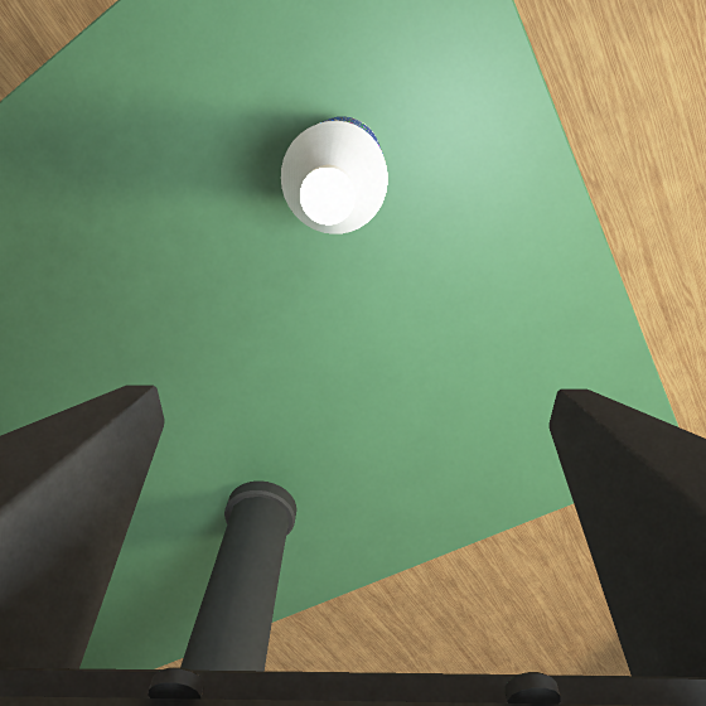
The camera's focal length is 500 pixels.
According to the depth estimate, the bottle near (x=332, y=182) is 265 mm from the camera.
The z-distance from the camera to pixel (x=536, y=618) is 1691 mm.
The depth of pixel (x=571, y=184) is 462 mm.
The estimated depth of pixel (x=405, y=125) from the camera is 443 mm.
